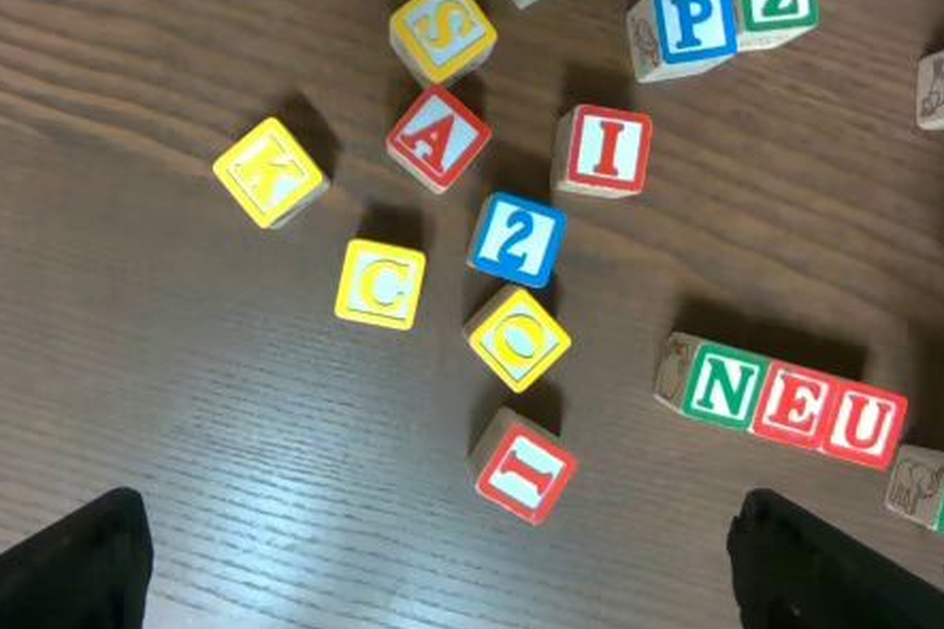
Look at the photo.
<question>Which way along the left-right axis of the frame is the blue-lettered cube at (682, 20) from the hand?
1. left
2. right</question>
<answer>2. right</answer>
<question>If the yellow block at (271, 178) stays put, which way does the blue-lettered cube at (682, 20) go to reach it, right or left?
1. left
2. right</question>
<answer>1. left</answer>
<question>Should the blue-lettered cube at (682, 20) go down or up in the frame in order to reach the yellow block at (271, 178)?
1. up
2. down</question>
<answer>2. down</answer>
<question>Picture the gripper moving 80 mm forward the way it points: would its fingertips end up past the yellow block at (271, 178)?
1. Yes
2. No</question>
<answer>2. No</answer>
